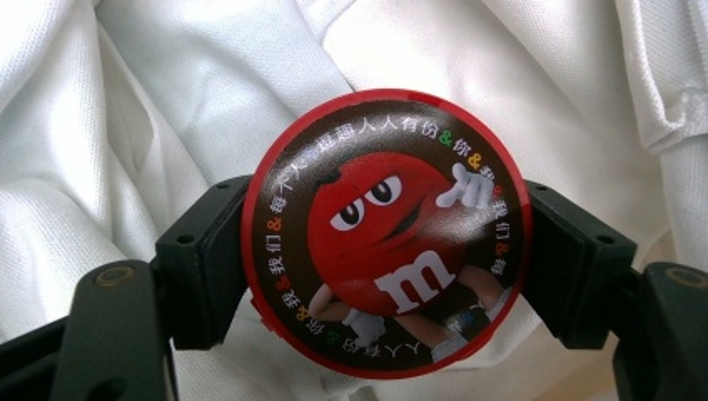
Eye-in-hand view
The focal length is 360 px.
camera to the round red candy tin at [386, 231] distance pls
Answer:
7.8 centimetres, roughly.
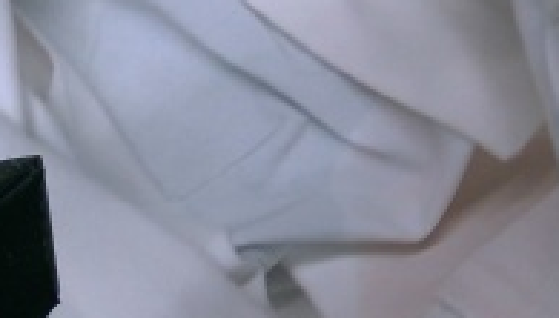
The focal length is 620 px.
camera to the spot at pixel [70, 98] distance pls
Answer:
24.4 centimetres, roughly.
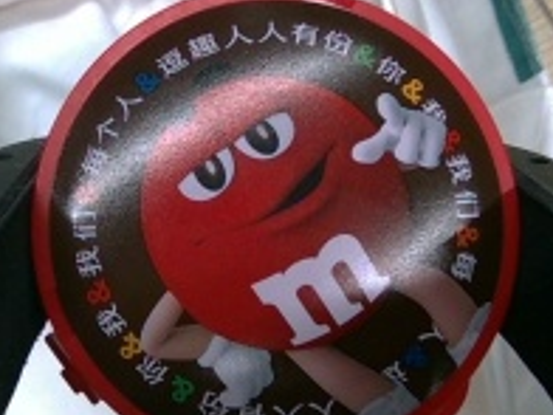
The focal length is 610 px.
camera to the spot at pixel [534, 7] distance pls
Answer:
27.4 centimetres, roughly.
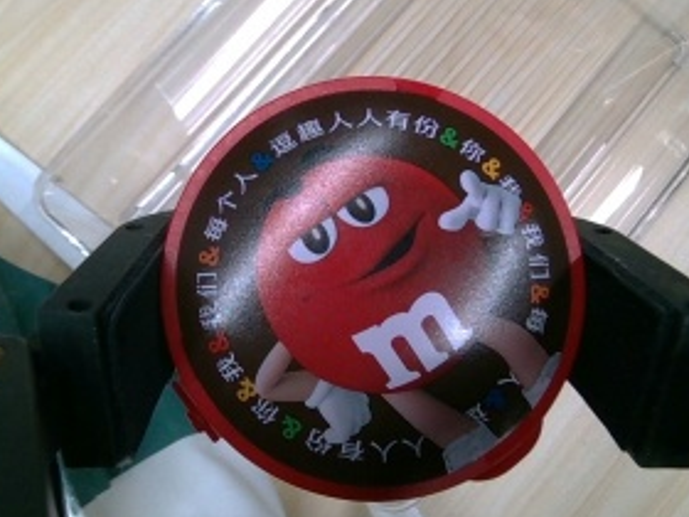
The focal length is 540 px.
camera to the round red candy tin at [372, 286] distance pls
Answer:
8.3 centimetres, roughly.
